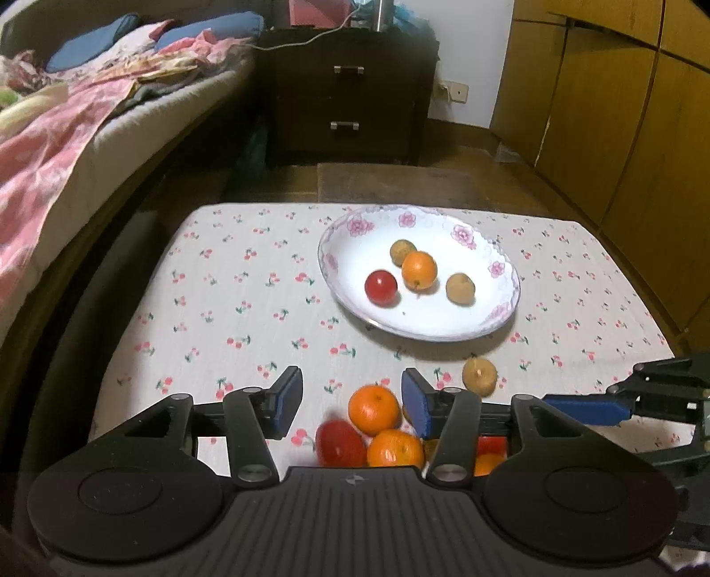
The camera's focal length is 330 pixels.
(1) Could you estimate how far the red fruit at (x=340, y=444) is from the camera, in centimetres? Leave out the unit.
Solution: 17.5
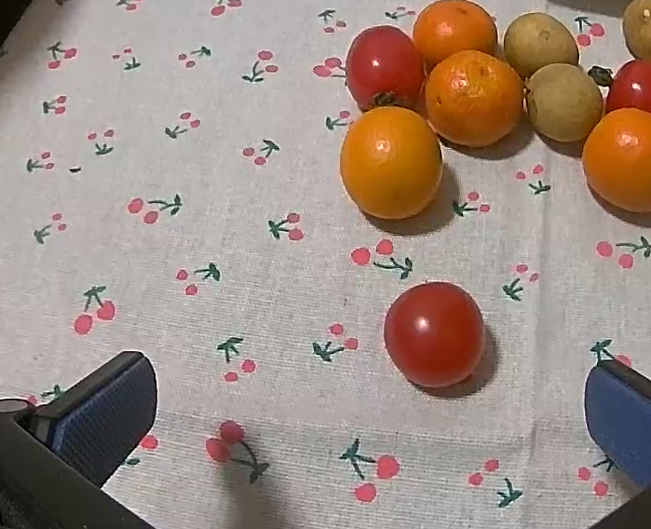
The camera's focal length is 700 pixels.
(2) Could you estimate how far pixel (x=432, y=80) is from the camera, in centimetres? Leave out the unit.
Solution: 22.7
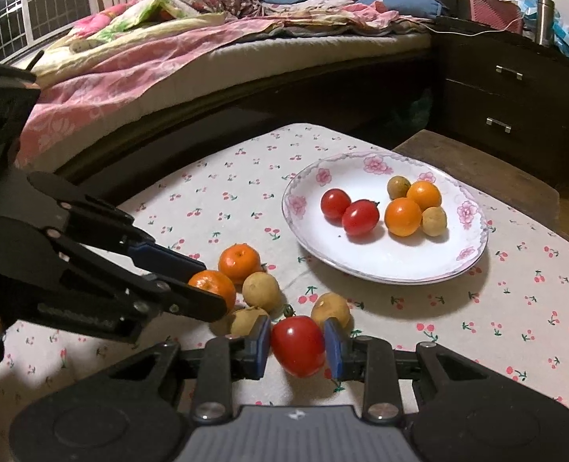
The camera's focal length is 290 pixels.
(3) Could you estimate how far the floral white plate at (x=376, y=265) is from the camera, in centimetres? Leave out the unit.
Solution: 22.3
